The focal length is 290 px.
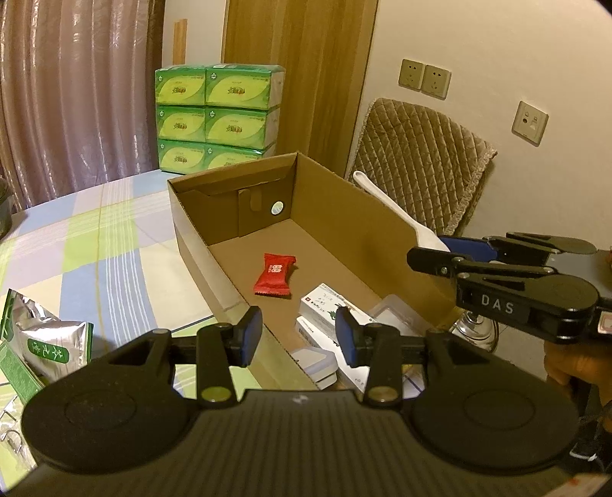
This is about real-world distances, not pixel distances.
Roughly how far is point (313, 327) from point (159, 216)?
0.360 m

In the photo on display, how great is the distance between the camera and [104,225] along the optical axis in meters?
0.446

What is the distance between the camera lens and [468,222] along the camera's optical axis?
28.68 inches

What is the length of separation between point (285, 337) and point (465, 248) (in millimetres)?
227

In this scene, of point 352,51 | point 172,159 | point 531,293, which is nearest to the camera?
point 531,293

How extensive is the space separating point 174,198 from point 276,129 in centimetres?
36.2

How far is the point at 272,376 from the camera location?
0.217 metres

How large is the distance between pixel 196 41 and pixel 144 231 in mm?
629

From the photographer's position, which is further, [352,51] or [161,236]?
[352,51]

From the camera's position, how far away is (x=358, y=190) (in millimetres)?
367

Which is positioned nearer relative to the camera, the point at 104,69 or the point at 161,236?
the point at 161,236

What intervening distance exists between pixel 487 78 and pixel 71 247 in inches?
39.62

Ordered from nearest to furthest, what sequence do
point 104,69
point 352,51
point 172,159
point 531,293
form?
1. point 531,293
2. point 172,159
3. point 352,51
4. point 104,69

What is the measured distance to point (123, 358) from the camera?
0.072 metres

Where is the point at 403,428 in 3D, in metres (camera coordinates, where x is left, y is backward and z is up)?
(-0.022, -0.048, -0.039)

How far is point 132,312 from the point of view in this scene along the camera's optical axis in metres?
0.322

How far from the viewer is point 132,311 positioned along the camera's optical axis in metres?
0.325

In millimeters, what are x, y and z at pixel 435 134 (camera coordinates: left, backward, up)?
(-368, -675, 299)

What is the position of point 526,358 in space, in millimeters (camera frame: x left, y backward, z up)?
(-663, -585, -335)

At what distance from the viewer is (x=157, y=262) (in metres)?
0.399

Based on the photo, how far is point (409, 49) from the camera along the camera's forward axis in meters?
0.676

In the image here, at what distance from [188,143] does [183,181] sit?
277 millimetres

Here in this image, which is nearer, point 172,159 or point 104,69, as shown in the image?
point 172,159
